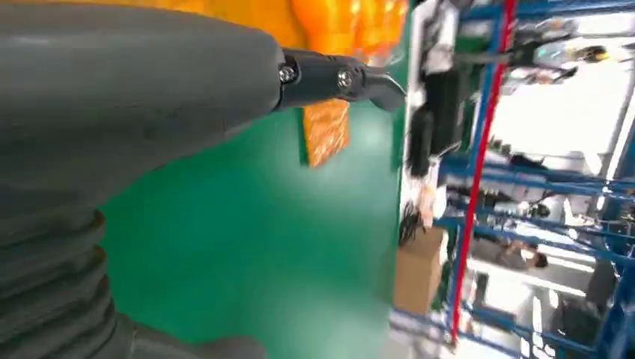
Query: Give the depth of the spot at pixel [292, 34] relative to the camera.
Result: Approximately 1.2ft.
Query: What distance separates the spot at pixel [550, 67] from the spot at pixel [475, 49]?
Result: Approximately 4.6ft.
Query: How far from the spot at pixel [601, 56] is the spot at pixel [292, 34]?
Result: Approximately 11.6ft.
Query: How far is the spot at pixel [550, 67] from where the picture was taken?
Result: Approximately 9.5ft.
